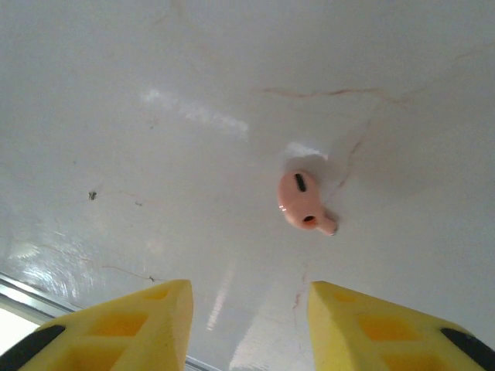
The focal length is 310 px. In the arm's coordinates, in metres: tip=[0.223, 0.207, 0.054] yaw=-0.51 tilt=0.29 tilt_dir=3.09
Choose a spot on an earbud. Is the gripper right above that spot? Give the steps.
Earbud: pixel (299, 204)
Spot straight below the gripper: (276, 210)
Offset right in the picture ≈ 0.010 m
Offset up in the picture ≈ 0.016 m
Picture right, in the arm's axes = (cos(yaw), sin(yaw)) = (cos(-0.51), sin(-0.51)) = (0.873, -0.488)
Picture up, in the arm's axes = (-sin(yaw), cos(yaw)) = (0.488, 0.873)
Move = offset right × picture right + offset up × picture up = 0.010 × (0.873, -0.488) + 0.016 × (0.488, 0.873) = (0.017, 0.009) m
Target = tip + move = (0.223, 0.207) + (0.017, 0.009) = (0.240, 0.216) m
Length of the move = √(0.017² + 0.009²) = 0.019 m
Lined up (within 0.02 m)? 0.019 < 0.02, so yes
